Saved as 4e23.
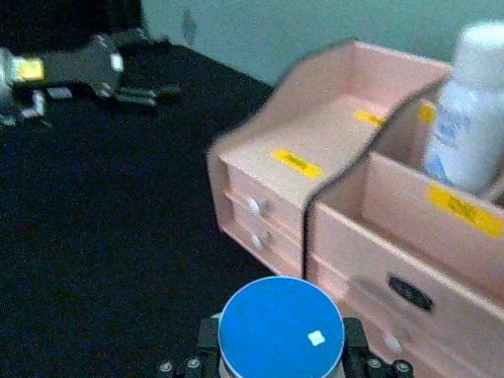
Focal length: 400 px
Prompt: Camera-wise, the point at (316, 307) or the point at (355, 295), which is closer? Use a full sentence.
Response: Between the point at (355, 295) and the point at (316, 307), the nearer to the camera turns out to be the point at (316, 307).

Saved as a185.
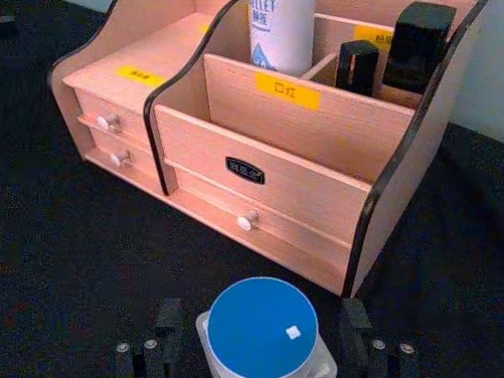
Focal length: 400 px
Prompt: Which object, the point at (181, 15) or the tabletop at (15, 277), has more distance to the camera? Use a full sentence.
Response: Of the point at (181, 15) and the tabletop at (15, 277), the more remote from the camera is the point at (181, 15).

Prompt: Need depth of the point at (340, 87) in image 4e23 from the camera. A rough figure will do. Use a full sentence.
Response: The point at (340, 87) in image 4e23 is at a depth of 41cm.

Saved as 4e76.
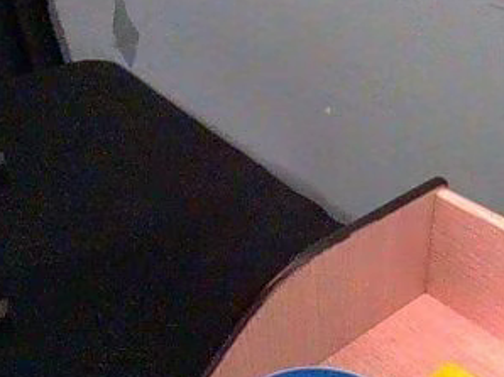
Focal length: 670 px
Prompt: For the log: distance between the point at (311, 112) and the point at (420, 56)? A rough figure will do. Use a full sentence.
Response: The straight-line distance between the point at (311, 112) and the point at (420, 56) is 12cm.

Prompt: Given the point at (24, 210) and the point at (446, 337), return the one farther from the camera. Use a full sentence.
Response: Ranking the point at (24, 210) and the point at (446, 337) by depth, the farther comes out as the point at (24, 210).

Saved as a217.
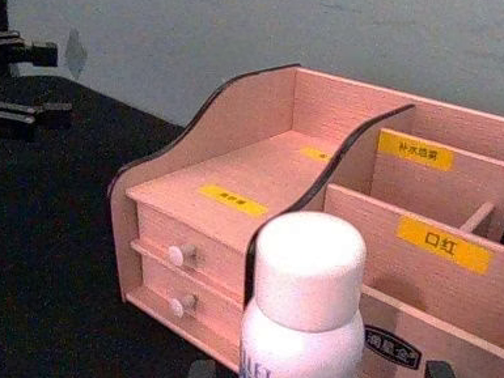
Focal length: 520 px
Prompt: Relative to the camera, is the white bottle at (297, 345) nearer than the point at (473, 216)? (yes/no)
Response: Yes.

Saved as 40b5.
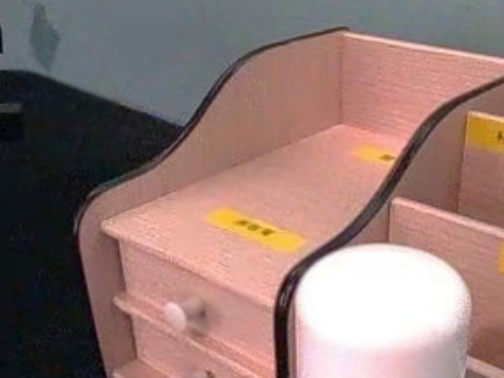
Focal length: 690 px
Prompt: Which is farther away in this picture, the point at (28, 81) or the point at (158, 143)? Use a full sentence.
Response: Between the point at (28, 81) and the point at (158, 143), the object deeper in the scene is the point at (28, 81).

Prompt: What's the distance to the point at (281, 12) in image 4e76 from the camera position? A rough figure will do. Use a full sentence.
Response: The point at (281, 12) in image 4e76 appears at a camera distance of 46cm.

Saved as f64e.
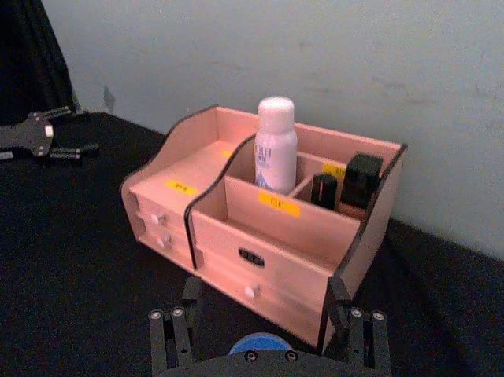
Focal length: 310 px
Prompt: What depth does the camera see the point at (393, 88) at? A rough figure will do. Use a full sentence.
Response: The scene depth at the point at (393, 88) is 38cm.

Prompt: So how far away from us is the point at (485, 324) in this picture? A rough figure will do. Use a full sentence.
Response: The point at (485, 324) has a depth from the camera of 30cm.

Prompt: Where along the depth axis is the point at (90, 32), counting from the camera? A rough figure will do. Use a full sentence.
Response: The point at (90, 32) is at a depth of 76cm.

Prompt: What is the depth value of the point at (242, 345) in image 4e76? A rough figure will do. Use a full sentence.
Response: The distance between the lens and the point at (242, 345) in image 4e76 is 23cm.

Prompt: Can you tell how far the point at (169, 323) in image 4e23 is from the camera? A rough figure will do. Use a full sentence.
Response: The camera sees the point at (169, 323) in image 4e23 at a depth of 31cm.

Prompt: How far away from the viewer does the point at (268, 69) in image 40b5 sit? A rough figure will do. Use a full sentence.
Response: The scene depth at the point at (268, 69) in image 40b5 is 36cm.

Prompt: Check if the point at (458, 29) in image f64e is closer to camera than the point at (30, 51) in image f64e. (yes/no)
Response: Yes.

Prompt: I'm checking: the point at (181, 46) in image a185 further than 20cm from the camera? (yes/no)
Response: Yes.

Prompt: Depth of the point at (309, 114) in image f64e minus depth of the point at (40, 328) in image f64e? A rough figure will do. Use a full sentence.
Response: Seen from the camera, the point at (309, 114) in image f64e lies further off than the point at (40, 328) in image f64e by about 15cm.

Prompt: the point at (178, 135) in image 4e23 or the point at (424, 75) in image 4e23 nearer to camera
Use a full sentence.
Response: Out of the point at (178, 135) in image 4e23 and the point at (424, 75) in image 4e23, closest to the camera is the point at (424, 75) in image 4e23.

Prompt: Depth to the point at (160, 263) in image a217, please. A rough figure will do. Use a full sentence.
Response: The camera sees the point at (160, 263) in image a217 at a depth of 34cm.

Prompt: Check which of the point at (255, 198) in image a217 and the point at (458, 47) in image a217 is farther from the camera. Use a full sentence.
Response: Measured from the camera, the farther of the point at (255, 198) in image a217 and the point at (458, 47) in image a217 is the point at (458, 47) in image a217.

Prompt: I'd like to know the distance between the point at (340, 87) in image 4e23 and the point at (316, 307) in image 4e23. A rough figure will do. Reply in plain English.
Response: Straight-line distance, the point at (340, 87) in image 4e23 to the point at (316, 307) in image 4e23: 31cm.

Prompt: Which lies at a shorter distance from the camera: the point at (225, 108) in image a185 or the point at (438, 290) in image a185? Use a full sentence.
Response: Looking at the point at (225, 108) in image a185 and the point at (438, 290) in image a185, what sits nearer the lens is the point at (438, 290) in image a185.

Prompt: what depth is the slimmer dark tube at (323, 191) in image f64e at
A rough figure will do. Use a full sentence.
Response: The estimated depth of the slimmer dark tube at (323, 191) in image f64e from the camera is 31cm.

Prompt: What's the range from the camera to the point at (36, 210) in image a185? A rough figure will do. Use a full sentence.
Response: The distance between the camera and the point at (36, 210) in image a185 comes out to 33cm.

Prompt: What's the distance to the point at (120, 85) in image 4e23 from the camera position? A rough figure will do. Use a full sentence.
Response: The distance between the camera and the point at (120, 85) in image 4e23 comes out to 38cm.

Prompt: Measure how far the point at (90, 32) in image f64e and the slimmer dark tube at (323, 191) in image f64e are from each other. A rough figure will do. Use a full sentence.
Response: The straight-line distance between the point at (90, 32) in image f64e and the slimmer dark tube at (323, 191) in image f64e is 75cm.

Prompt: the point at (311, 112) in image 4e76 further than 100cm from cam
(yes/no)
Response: No.

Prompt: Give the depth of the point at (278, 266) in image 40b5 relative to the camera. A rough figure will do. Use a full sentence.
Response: The point at (278, 266) in image 40b5 is at a depth of 27cm.

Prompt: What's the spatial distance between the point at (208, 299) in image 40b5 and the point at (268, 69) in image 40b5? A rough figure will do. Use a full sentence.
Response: From the point at (208, 299) in image 40b5 to the point at (268, 69) in image 40b5 it is 14cm.

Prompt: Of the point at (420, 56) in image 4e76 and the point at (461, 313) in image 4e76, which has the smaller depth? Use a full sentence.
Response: Comparing the point at (420, 56) in image 4e76 and the point at (461, 313) in image 4e76, the smaller distance from the camera belongs to the point at (461, 313) in image 4e76.

